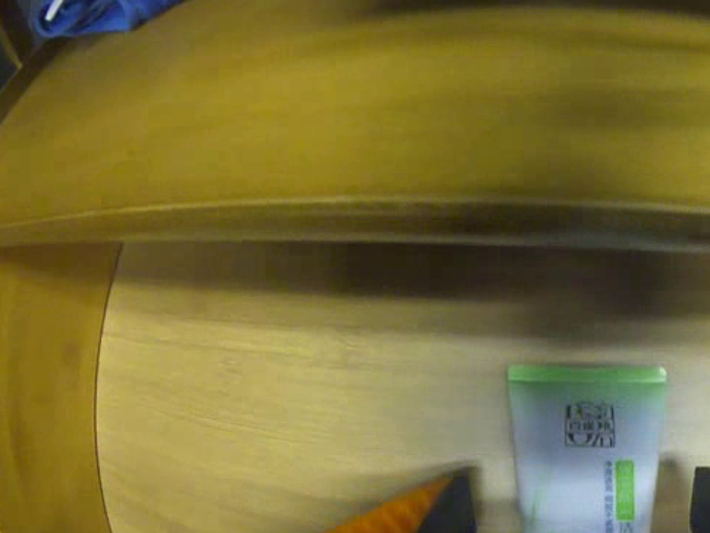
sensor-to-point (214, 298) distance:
19.7 cm.
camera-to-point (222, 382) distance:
18.8 cm.
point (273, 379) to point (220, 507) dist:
7.7 cm.
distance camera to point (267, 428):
17.6 cm.
